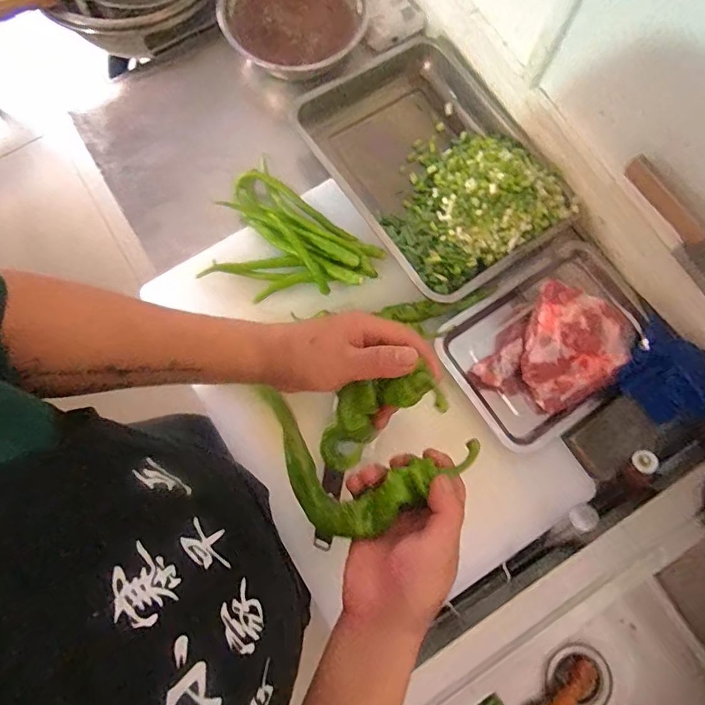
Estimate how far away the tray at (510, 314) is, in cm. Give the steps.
Edge pixels: (472, 405), (630, 286)
Physical size ≈ 27.7 cm
Size in pixels = √((630 − 472)² + (405 − 286)²) = 198 px
Focal length ≈ 470 px
Distance from the camera = focal length × physical size / size in pixels = 470 × 27.7 / 198 = 65.8 cm
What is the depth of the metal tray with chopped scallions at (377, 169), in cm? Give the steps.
Edge pixels: (359, 68), (512, 265)
Physical size ≈ 38.3 cm
Size in pixels = √((512 − 359)² + (265 − 68)²) = 249 px
Distance from the camera = focal length × physical size / size in pixels = 470 × 38.3 / 249 = 72.3 cm
